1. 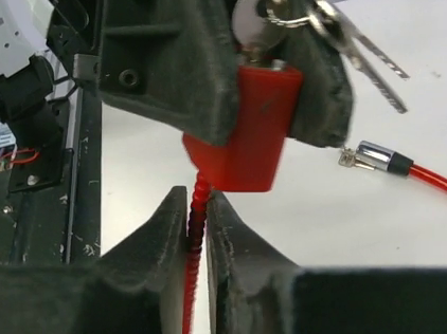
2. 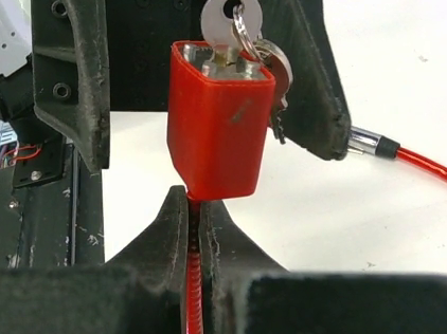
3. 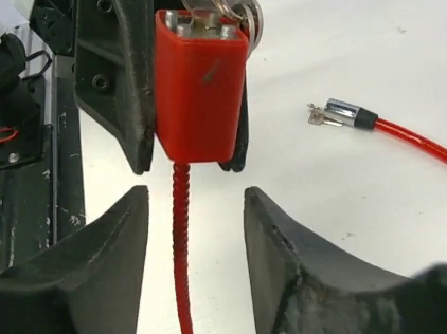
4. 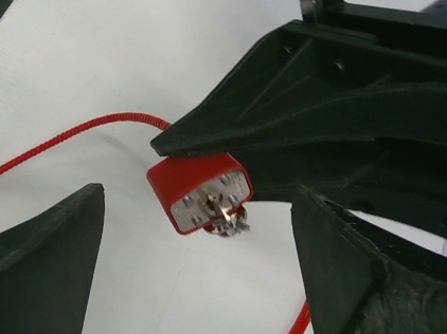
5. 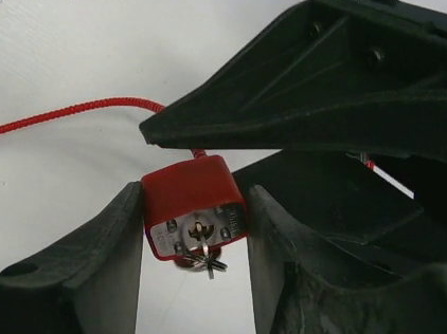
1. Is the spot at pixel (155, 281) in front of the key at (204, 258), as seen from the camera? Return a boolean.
false
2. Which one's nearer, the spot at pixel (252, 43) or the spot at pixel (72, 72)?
the spot at pixel (252, 43)
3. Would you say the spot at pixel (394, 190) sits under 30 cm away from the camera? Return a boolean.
true
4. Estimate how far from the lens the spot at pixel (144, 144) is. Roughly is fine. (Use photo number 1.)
57 cm
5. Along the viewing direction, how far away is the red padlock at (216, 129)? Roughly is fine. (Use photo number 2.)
10 cm
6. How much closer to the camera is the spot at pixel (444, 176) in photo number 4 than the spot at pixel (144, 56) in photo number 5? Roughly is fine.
17 cm
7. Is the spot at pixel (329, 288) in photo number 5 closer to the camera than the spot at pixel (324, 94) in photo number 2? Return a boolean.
true
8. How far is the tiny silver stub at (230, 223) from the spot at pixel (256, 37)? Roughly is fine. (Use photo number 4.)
35 cm
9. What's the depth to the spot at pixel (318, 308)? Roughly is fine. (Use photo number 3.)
6 cm
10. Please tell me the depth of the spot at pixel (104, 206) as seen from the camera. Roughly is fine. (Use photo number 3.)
48 cm
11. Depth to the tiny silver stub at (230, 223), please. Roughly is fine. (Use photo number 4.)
15 cm
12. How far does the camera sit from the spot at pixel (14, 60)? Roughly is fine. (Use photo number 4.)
30 cm
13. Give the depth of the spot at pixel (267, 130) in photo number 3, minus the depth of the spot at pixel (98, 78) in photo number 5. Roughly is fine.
22 cm
